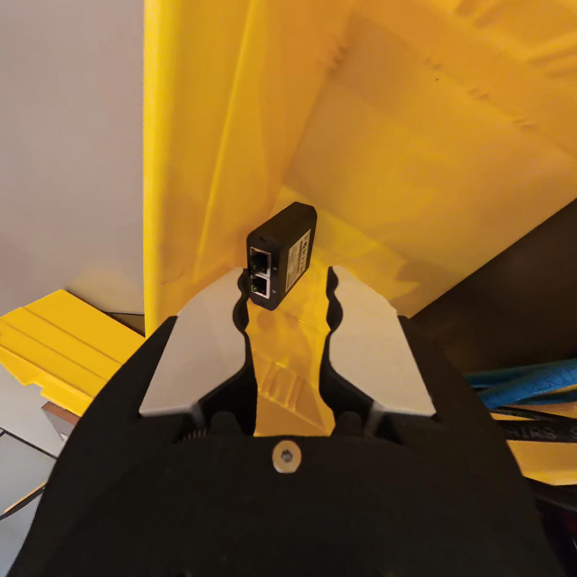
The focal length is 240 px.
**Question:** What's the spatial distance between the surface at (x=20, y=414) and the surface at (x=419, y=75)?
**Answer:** ~521.8 centimeters

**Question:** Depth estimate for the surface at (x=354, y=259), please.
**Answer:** Roughly 17.3 centimeters.

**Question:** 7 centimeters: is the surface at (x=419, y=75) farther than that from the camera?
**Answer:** Yes

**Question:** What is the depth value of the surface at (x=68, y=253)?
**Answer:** About 30.0 centimeters.

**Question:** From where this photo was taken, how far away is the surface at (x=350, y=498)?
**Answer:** Somewhere near 4.3 centimeters.

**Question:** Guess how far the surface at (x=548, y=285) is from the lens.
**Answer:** It's about 14.0 centimeters away.

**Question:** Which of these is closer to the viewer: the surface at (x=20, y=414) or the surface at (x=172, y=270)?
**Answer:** It looks like the surface at (x=172, y=270) is nearer.

